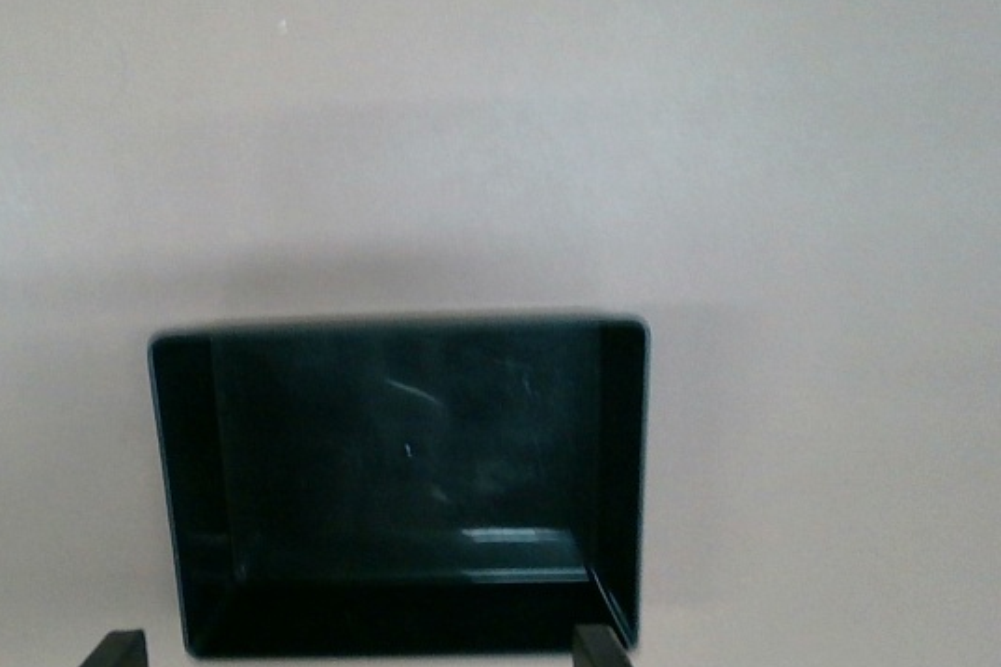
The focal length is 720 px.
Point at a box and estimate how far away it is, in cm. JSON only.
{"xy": [401, 466], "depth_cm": 57.9}
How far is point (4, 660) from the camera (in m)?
0.632
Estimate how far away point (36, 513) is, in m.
0.600
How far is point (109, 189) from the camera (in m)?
0.540
